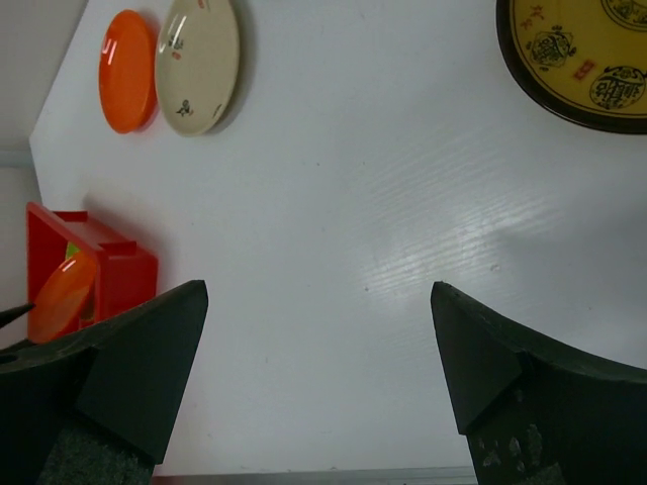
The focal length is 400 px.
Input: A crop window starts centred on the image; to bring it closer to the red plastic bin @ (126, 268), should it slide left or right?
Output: left
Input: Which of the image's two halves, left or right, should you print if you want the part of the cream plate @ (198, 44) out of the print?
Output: right
